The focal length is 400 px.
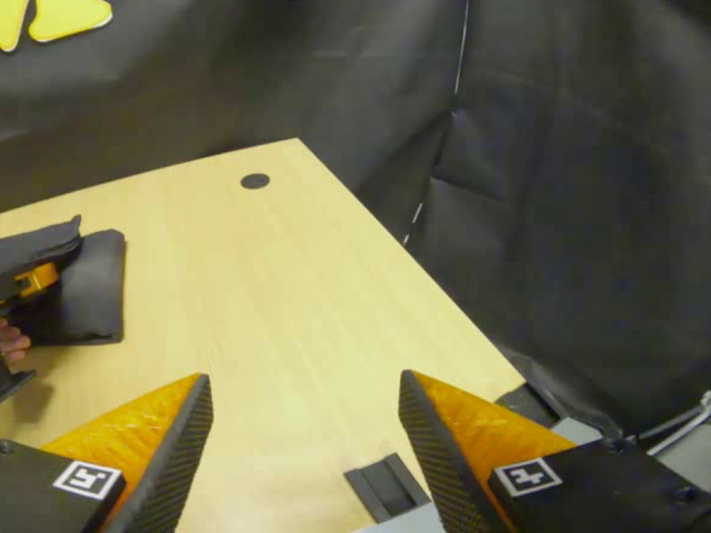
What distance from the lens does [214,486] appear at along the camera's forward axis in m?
0.116

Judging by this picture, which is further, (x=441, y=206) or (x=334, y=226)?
(x=441, y=206)

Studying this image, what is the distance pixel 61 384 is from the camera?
0.136 m

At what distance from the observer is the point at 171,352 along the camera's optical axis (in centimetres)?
15.9

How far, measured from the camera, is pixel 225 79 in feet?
0.814

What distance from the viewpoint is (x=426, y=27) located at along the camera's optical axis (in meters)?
0.275

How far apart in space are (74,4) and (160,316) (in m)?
0.238

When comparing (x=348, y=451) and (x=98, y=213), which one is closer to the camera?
(x=348, y=451)

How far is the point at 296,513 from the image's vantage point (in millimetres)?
112

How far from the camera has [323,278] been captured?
0.196 meters

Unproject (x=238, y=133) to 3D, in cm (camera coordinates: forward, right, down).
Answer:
(28.9, -9.4, -12.3)

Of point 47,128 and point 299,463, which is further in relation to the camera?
point 47,128

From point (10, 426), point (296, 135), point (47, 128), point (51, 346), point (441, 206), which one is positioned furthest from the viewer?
point (441, 206)

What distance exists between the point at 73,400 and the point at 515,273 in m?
0.397

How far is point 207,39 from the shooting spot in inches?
8.49

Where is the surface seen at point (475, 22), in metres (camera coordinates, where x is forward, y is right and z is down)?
(0.272, 0.119, -0.243)

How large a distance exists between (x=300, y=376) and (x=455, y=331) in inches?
2.84

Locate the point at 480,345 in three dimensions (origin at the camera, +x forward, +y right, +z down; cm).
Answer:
(16.6, 5.7, 4.1)

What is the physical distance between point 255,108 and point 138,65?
104 mm

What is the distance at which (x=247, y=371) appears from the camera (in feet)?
0.508

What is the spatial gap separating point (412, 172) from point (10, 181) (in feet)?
1.276

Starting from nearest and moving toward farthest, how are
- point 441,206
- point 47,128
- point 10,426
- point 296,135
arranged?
point 10,426, point 47,128, point 296,135, point 441,206

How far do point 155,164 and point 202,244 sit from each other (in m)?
0.124
